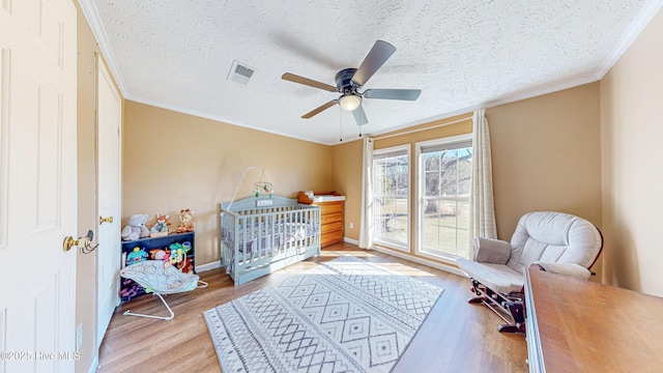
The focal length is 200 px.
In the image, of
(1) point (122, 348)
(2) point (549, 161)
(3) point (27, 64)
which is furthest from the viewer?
(2) point (549, 161)

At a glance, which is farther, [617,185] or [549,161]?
[549,161]

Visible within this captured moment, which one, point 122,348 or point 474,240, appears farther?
point 474,240

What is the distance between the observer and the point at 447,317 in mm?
1891

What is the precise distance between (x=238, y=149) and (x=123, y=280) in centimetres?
203

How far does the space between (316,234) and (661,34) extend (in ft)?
11.6

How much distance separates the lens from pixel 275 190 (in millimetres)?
3713

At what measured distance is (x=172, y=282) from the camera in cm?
204

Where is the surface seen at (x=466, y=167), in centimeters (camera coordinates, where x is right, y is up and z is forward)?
(185, 26, 277)

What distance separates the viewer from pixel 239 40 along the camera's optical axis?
1431 mm

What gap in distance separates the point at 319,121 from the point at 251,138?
1176 millimetres

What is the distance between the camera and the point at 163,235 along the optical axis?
7.67 ft

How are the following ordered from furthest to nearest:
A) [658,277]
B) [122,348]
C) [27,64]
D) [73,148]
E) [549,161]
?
[549,161] → [122,348] → [658,277] → [73,148] → [27,64]

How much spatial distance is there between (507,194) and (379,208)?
6.25ft

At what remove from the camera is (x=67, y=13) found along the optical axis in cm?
97

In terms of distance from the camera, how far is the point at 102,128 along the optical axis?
151 cm

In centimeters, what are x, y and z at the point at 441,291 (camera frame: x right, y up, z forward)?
(126, -120, 232)

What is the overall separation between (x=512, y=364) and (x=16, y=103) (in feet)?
9.27

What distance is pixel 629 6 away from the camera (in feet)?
3.81

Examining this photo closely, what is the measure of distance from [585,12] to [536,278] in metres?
1.58

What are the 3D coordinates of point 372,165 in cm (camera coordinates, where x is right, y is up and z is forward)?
(78, 40, 385)

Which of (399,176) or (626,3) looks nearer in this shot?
(626,3)

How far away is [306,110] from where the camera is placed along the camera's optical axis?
268cm
